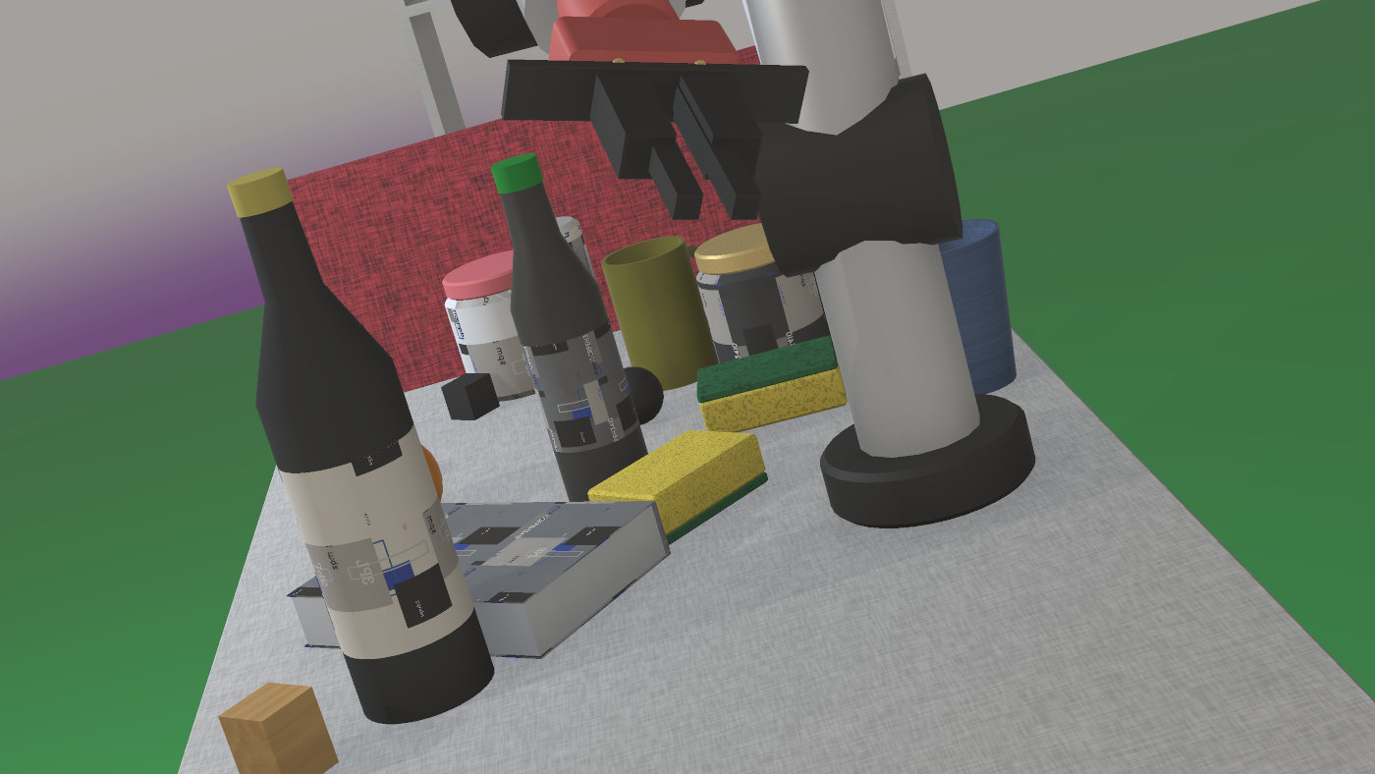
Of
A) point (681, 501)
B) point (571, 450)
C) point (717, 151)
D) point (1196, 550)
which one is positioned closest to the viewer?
point (717, 151)

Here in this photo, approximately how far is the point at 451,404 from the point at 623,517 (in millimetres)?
446

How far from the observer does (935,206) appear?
45.05 inches

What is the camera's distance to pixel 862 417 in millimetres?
1212

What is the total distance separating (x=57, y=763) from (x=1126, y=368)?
1.872 meters

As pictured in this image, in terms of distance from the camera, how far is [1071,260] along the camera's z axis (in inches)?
169.05

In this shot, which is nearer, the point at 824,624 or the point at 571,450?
the point at 824,624

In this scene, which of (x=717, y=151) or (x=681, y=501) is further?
(x=681, y=501)

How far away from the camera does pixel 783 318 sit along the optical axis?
152.1 cm

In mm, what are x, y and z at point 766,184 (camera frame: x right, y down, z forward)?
(44, -112, 1154)

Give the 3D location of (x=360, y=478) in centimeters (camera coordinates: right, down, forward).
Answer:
(-17.0, 4.8, 108.6)

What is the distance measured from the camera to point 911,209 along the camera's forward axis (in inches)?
45.13

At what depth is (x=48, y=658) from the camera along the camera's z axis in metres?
3.681

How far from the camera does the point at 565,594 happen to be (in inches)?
46.46

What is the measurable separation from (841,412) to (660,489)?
198 millimetres

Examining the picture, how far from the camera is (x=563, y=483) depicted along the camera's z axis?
4.708ft

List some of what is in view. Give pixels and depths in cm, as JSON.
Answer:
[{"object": "sponge", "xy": [689, 478], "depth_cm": 128.0}, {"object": "jar", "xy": [754, 297], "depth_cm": 151.4}]

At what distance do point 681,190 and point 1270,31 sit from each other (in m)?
5.472
